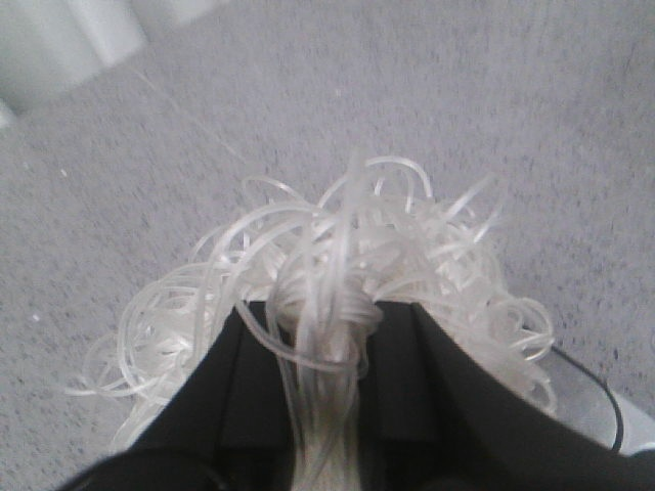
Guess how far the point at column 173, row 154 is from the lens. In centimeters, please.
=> About 36 cm from the camera.
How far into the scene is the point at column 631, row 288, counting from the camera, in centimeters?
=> It's roughly 25 cm from the lens.
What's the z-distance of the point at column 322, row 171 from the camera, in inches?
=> The point at column 322, row 171 sits about 13 in away.
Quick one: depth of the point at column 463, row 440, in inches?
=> That's 3 in.
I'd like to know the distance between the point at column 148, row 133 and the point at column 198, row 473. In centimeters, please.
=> Roughly 35 cm.
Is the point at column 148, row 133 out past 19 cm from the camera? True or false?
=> true
